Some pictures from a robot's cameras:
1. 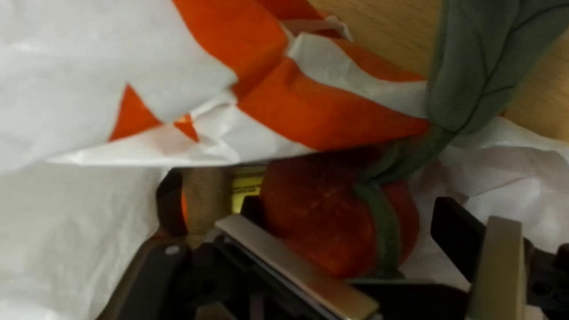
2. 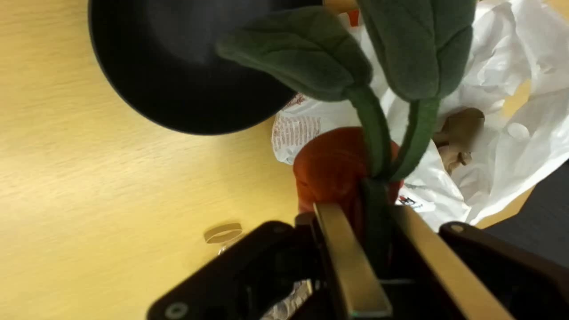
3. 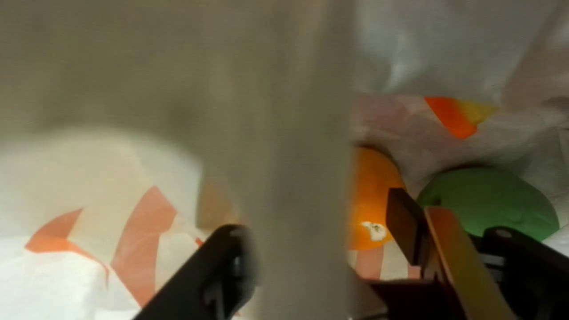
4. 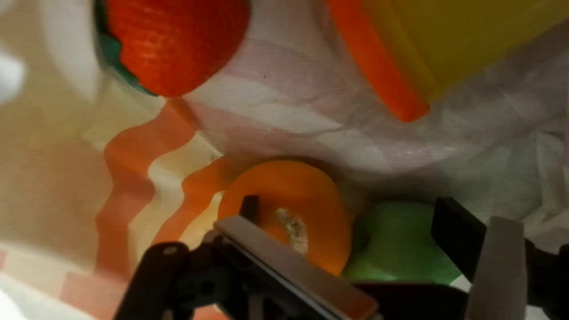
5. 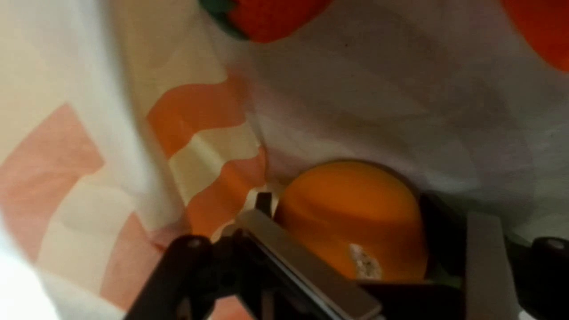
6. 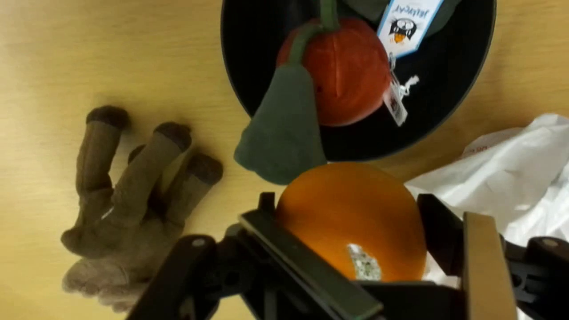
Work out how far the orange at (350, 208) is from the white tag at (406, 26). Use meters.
Approx. 0.188 m
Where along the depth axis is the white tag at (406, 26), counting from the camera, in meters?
Approx. 0.255 m
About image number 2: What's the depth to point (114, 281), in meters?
Approx. 0.498 m
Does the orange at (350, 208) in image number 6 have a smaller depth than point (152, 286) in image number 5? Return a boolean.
False
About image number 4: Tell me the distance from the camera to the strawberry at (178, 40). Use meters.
Approx. 0.119 m
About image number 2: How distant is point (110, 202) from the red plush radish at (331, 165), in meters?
Approx. 0.354 m
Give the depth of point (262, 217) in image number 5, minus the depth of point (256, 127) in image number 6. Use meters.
-0.074 m
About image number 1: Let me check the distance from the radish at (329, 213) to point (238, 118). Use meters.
Approx. 0.056 m
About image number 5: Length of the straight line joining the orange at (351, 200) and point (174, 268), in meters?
Approx. 0.074 m
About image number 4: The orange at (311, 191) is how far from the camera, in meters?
Approx. 0.160 m
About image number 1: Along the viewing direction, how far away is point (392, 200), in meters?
Approx. 0.147 m
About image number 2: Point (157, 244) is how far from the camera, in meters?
Approx. 0.479 m
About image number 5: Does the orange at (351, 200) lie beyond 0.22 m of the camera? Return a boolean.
False
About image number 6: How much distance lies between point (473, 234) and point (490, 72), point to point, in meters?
Approx. 0.225 m
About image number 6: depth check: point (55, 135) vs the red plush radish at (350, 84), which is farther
Point (55, 135)
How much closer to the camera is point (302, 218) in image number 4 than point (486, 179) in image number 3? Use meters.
0.038 m
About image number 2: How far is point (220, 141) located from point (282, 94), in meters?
Approx. 0.109 m
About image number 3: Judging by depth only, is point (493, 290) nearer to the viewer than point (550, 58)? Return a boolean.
True
